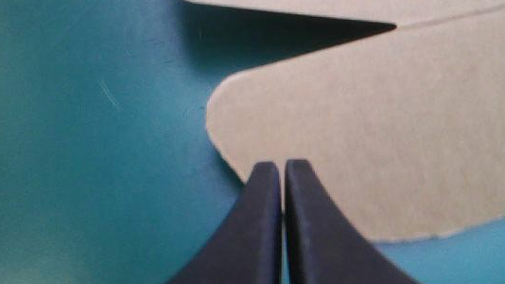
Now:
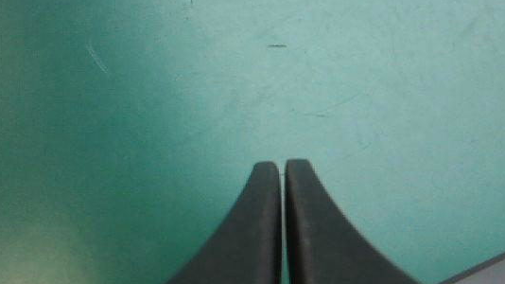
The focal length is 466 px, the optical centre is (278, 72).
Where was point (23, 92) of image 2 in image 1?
[34, 124]
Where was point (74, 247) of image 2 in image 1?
[79, 282]
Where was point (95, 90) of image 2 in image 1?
[105, 123]
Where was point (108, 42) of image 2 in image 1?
[119, 76]
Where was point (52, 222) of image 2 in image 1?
[58, 256]
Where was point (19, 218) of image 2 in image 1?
[25, 251]
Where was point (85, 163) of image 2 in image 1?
[93, 196]
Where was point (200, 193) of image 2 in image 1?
[207, 228]
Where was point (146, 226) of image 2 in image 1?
[151, 261]
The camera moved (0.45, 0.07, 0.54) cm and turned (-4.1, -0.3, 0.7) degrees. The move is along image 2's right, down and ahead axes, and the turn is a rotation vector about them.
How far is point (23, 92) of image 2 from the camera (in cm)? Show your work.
In image 1: (34, 124)
Lens distortion: small
With the camera's turn undone = (34, 124) rotated by (4.1, 0.3, -0.7) degrees = (39, 93)
Disparity in x = 39 − 23 = 16 px
Pixels from centre = 39 − 278 = -239 px
Depth = (focal length × move right − pixels from centre × move ahead) / disparity = (466 × 0.45 − (-239) × 0.54) / 16 = (209.7 − (-129.06)) / 16 = 338.76 / 16 = 21.2 cm
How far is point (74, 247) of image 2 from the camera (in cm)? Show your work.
In image 1: (79, 282)
Lens distortion: small
With the camera's turn undone = (79, 282) rotated by (4.1, 0.3, -0.7) degrees = (90, 245)
Disparity in x = 90 − 74 = 16 px
Pixels from centre = 90 − 278 = -188 px
Depth = (focal length × move right − pixels from centre × move ahead) / disparity = (466 × 0.45 − (-188) × 0.54) / 16 = (209.7 − (-101.52)) / 16 = 311.22 / 16 = 19.5 cm
